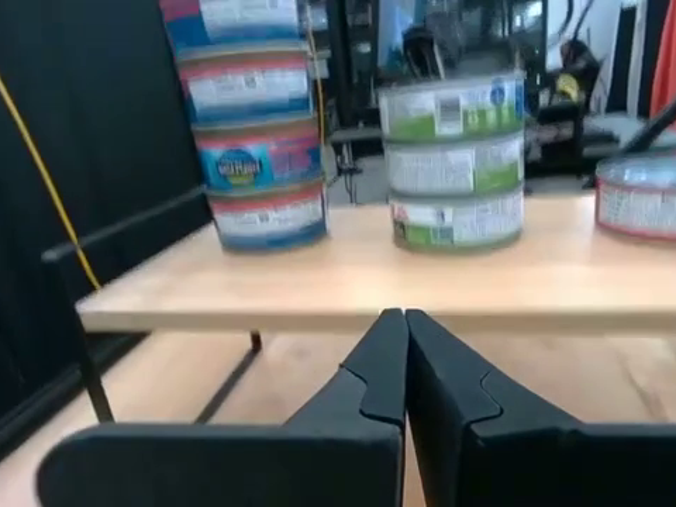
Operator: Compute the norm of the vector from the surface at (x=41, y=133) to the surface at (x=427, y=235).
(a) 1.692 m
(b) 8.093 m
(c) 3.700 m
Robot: a
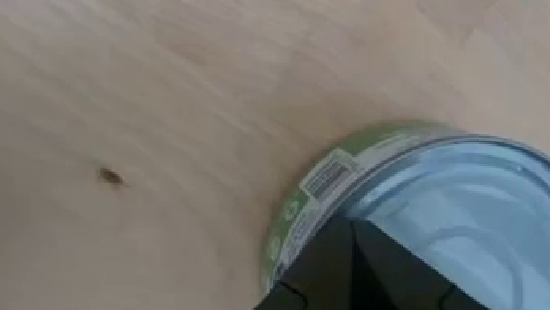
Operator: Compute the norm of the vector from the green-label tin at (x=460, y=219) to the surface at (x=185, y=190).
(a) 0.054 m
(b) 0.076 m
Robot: b
